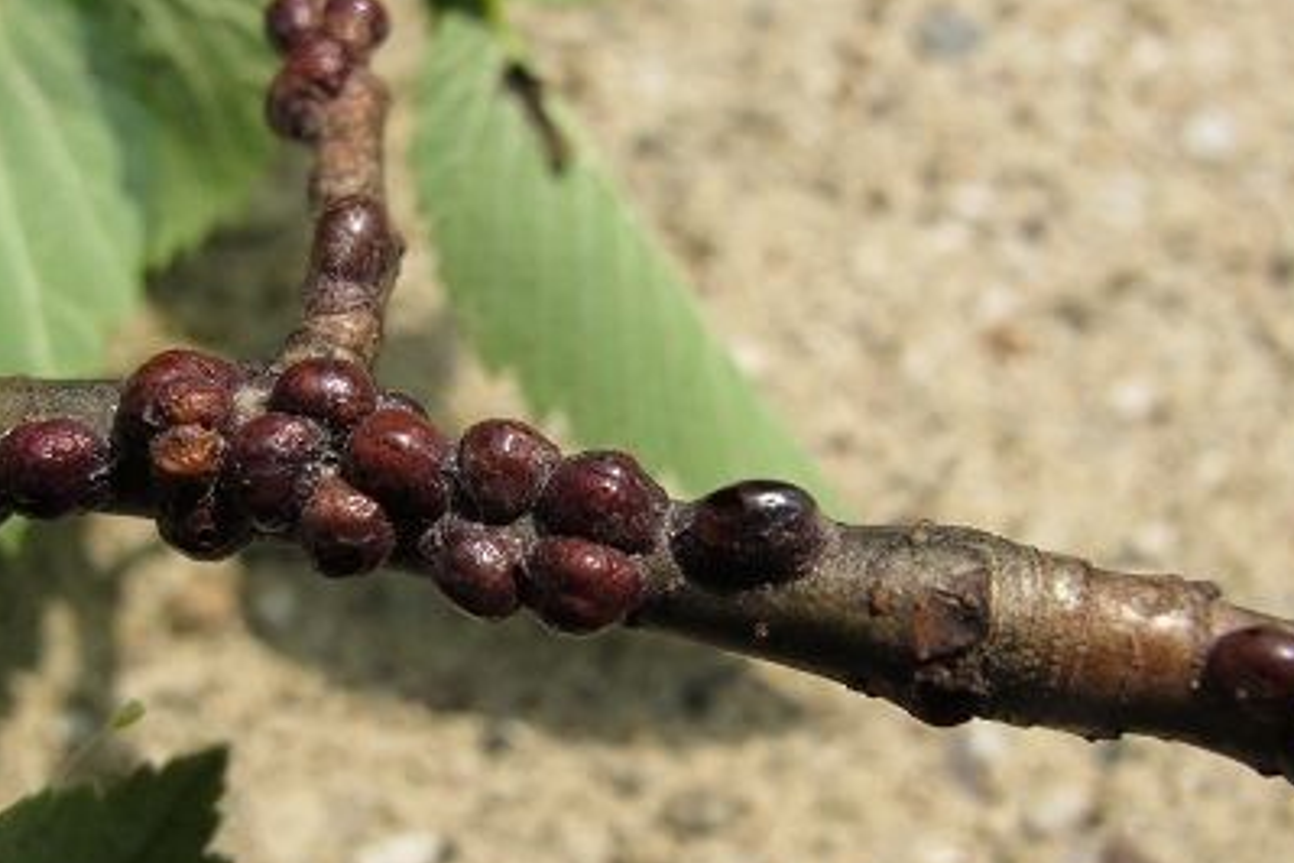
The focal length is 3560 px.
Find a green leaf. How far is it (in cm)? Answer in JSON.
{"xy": [575, 280], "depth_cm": 17.3}
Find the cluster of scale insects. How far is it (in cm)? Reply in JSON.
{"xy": [274, 488], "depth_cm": 12.6}
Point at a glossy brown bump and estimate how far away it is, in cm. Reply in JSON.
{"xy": [750, 536], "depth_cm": 12.2}
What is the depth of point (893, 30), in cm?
20.6
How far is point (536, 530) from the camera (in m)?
0.127
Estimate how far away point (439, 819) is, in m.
0.176
